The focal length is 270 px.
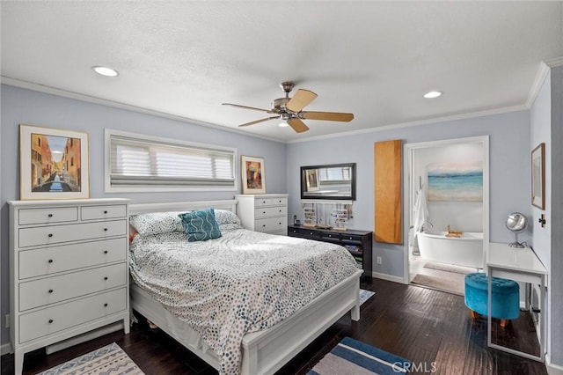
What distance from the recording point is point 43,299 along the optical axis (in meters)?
2.28

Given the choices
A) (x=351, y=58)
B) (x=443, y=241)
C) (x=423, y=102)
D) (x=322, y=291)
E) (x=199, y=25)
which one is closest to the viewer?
(x=199, y=25)

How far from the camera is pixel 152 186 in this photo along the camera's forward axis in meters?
3.52

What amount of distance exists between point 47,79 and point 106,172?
3.42 feet

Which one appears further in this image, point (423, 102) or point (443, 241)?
point (443, 241)

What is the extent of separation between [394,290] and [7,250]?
175 inches

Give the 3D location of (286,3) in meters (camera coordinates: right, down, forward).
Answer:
(0.03, -0.98, 1.43)

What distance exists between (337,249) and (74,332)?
2.62 meters

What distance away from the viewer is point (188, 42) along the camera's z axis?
6.00ft

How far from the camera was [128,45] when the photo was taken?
186 centimetres

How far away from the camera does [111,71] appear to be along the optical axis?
229 centimetres

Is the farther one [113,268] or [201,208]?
[201,208]

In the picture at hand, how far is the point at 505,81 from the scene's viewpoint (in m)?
2.51

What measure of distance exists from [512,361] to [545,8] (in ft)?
8.63

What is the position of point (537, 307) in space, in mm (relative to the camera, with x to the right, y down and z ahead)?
(2832, 1331, 2973)

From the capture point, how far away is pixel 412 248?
5.81 m

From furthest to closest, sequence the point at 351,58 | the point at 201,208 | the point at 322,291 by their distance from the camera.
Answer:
1. the point at 201,208
2. the point at 322,291
3. the point at 351,58

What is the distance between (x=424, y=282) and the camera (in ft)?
13.8

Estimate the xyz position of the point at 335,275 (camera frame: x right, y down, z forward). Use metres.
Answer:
(0.55, 0.89, 2.72)

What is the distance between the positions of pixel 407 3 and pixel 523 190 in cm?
309

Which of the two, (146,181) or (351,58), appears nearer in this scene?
(351,58)

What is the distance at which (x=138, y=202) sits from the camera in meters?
3.38

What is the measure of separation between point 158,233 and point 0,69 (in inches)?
77.8
